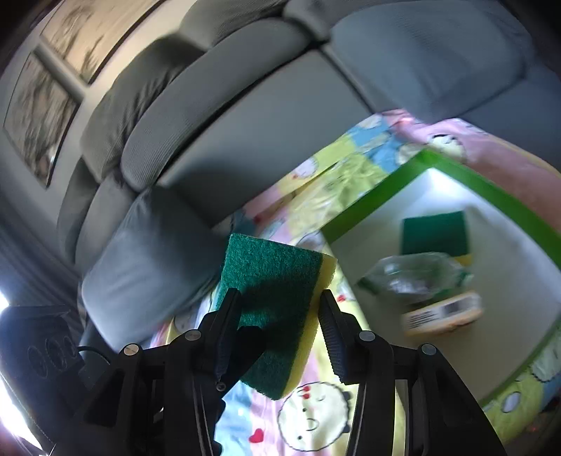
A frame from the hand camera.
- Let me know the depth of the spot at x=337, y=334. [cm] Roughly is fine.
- That's 8 cm.
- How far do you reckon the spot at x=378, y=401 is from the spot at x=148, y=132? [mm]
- Around 714 mm.
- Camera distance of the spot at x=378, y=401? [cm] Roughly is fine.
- Maybe 4 cm.
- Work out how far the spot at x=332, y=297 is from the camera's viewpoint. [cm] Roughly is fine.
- Around 10 cm.
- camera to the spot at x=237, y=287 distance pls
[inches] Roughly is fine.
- 5 in from the camera.
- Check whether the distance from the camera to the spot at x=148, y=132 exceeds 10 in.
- Yes.
